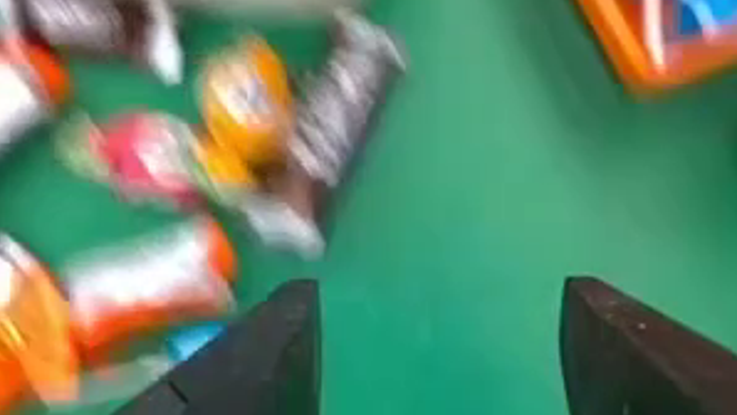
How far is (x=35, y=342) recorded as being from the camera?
271 millimetres

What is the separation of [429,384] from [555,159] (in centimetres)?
9.2

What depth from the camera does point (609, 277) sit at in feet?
0.92

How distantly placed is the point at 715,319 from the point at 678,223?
0.114 feet

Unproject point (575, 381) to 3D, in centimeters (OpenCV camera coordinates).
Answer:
(2.6, 2.2, 10.1)

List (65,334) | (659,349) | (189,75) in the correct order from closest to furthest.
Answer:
(659,349), (65,334), (189,75)

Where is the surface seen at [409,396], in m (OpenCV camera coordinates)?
(0.014, 0.065, 0.278)

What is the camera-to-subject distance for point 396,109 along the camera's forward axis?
11.83 inches

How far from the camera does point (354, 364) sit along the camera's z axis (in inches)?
11.11

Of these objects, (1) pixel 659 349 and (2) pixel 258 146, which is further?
(2) pixel 258 146

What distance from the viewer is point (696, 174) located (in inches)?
11.17

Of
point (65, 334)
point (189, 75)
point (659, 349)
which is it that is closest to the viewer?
point (659, 349)

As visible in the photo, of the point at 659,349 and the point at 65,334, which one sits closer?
the point at 659,349

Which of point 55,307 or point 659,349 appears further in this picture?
point 55,307

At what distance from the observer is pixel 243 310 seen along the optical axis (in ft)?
0.95

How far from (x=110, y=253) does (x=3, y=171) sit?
5.7cm

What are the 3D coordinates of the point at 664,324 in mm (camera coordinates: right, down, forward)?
(34, 14, 94)

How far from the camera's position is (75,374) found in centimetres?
26.7

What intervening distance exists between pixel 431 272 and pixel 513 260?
29 millimetres

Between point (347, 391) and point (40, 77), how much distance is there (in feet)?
0.55

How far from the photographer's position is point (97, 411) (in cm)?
28.8

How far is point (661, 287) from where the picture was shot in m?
0.28

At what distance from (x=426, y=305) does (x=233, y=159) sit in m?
0.09
